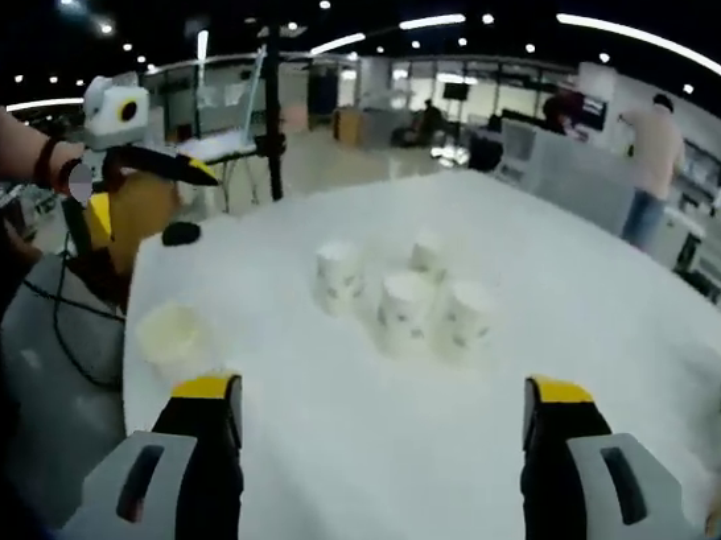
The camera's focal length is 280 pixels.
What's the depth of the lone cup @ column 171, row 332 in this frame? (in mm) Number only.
202
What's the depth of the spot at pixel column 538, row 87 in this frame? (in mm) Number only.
3618
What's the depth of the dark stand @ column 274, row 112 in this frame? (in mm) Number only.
673
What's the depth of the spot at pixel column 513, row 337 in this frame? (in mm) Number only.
331
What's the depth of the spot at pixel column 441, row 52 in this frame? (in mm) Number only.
4105
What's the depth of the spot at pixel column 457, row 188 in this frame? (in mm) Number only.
858
